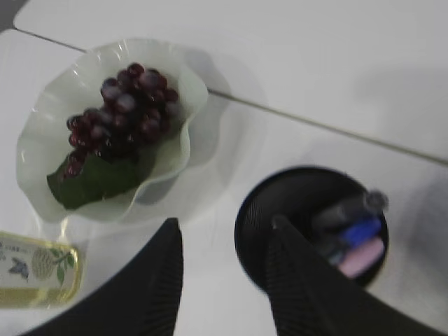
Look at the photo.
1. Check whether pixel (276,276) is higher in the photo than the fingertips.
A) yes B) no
B)
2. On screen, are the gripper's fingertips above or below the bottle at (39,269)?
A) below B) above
B)
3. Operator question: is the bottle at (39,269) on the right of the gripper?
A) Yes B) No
B)
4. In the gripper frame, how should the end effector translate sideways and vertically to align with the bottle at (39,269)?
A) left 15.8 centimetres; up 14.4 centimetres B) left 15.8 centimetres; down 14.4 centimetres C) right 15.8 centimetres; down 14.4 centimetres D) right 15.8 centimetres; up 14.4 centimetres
B)
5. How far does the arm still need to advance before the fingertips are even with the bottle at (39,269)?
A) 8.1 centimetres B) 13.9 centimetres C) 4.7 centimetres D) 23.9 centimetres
B)
